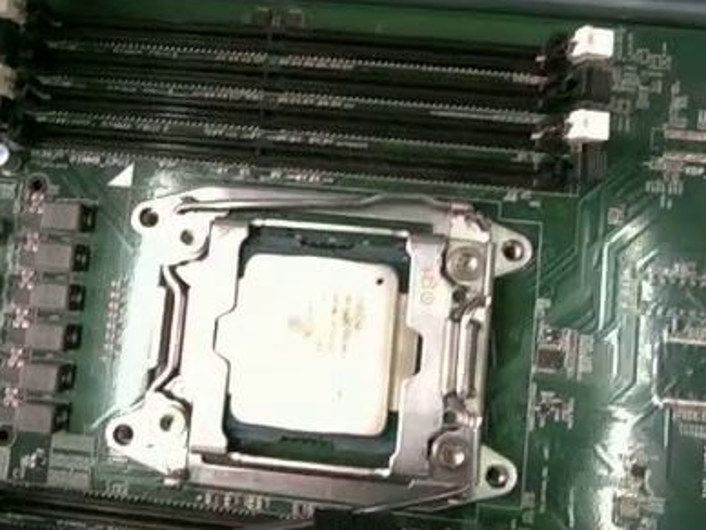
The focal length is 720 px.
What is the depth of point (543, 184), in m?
0.181
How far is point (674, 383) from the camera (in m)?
0.178
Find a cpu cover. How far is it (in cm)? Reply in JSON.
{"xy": [195, 336], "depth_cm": 18.0}
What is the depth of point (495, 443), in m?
0.179
